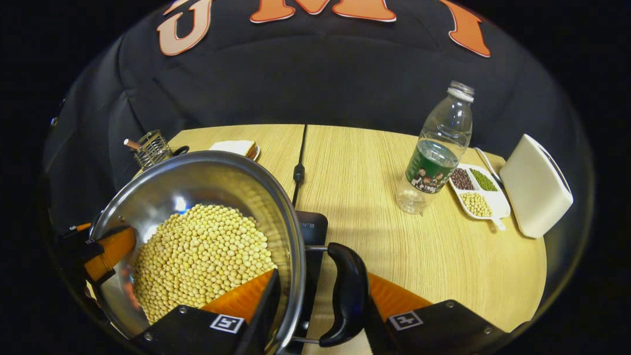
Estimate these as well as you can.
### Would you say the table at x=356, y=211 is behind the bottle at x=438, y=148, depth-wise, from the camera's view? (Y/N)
Y

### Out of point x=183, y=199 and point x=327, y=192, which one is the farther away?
point x=327, y=192

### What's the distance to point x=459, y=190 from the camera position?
around 0.298 m

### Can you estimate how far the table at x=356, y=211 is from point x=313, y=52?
around 0.382 m

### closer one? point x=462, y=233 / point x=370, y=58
point x=462, y=233

